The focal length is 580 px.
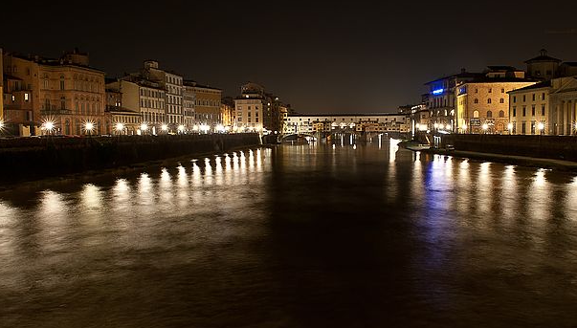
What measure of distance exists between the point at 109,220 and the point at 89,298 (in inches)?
492

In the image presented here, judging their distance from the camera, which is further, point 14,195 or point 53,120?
point 53,120

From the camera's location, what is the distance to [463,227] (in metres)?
22.6

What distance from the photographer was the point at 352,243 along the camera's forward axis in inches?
759

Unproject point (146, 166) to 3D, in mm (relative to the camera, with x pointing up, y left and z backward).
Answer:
(-333, 14776, -61608)

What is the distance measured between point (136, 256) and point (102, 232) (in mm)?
4983

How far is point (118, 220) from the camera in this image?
81.4 feet

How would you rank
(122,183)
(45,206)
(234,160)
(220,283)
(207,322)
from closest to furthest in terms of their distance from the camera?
1. (207,322)
2. (220,283)
3. (45,206)
4. (122,183)
5. (234,160)

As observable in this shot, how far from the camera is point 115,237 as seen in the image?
20685mm

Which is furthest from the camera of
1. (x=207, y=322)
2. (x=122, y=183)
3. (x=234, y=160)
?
(x=234, y=160)

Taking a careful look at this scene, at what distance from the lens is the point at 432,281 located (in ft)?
45.9

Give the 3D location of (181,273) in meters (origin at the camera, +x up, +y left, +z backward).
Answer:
(-2.83, 2.75, -15.00)

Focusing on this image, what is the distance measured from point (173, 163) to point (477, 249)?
2209 inches

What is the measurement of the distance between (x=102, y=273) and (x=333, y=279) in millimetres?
5963

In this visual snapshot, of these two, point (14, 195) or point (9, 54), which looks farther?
point (9, 54)

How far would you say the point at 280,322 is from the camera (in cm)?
1083

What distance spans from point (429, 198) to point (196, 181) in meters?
19.8

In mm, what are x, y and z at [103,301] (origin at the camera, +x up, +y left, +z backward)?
(-2943, 3934, -12469)

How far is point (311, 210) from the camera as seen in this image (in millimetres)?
27950

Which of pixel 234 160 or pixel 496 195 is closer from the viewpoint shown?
pixel 496 195

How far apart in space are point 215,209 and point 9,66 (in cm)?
6231

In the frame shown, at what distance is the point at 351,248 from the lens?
725 inches

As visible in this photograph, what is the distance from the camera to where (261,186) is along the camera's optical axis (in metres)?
41.1
